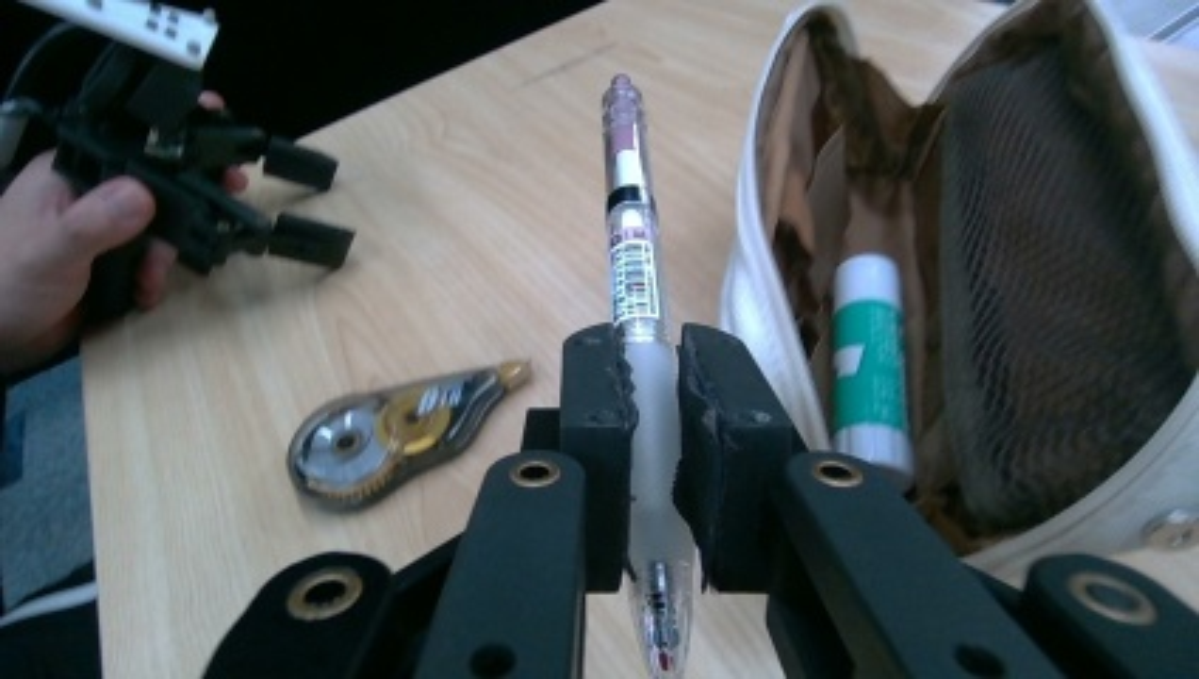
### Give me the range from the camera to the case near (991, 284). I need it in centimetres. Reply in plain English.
The range from the camera to the case near (991, 284) is 19.0 centimetres.

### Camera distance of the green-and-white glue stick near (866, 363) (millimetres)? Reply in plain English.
The estimated depth of the green-and-white glue stick near (866, 363) from the camera is 211 millimetres.

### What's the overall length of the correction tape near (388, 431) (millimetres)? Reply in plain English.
The object referred to as the correction tape near (388, 431) is roughly 103 millimetres long.

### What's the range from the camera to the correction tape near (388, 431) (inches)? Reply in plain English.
In this image, the depth of the correction tape near (388, 431) is roughly 9.6 inches.

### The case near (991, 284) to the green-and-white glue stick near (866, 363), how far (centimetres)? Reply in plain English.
From the case near (991, 284) to the green-and-white glue stick near (866, 363) it is 4.5 centimetres.

